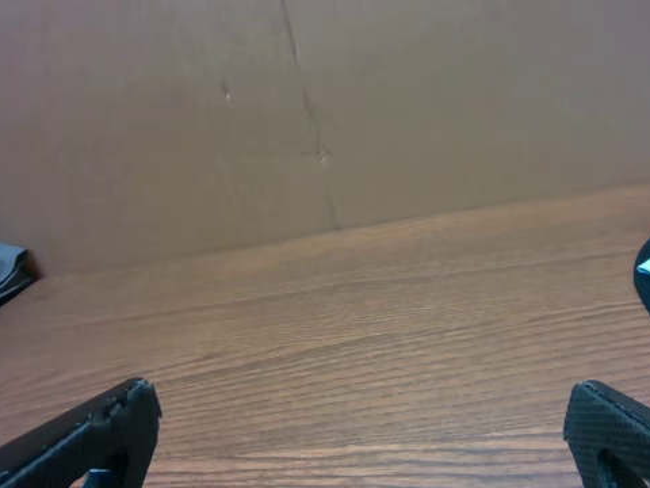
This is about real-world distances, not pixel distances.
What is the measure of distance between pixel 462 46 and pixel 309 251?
325mm

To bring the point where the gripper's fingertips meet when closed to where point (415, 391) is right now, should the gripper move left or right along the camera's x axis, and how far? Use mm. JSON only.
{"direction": "right", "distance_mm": 62}

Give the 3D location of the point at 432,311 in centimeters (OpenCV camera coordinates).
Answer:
(10.5, 6.5, 42.0)

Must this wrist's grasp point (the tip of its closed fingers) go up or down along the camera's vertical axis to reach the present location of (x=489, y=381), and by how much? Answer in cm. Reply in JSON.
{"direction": "down", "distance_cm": 7.0}

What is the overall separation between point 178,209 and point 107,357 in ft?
0.805

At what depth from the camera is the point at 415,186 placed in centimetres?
60.1

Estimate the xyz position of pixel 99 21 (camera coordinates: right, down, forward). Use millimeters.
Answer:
(-273, -271, 554)

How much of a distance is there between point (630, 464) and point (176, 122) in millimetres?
620

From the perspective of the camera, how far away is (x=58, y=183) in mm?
670

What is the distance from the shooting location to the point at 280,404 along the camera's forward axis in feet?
1.183

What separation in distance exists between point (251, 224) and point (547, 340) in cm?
44.4

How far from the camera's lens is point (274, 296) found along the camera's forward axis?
52.2cm

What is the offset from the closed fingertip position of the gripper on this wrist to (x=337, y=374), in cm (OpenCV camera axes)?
(0.4, 7.7, 28.0)

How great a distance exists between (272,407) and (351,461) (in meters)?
0.090

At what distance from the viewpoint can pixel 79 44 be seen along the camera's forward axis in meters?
0.570

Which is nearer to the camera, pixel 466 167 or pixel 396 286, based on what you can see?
pixel 396 286

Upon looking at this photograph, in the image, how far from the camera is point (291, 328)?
0.453m

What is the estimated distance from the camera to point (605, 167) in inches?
21.71

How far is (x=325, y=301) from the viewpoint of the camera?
0.485 metres

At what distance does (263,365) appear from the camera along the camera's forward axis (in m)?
0.412

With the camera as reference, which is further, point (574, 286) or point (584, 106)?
point (584, 106)

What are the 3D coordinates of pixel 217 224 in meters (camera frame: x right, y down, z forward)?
(-0.158, -0.029, 0.669)

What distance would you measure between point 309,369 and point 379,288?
0.431 feet

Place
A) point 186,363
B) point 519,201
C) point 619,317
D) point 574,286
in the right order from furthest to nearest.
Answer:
1. point 519,201
2. point 186,363
3. point 574,286
4. point 619,317

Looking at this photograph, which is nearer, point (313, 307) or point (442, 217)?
point (313, 307)

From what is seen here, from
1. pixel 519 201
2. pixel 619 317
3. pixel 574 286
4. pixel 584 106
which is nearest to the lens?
pixel 619 317

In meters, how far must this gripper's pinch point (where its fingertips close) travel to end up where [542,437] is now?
0.239
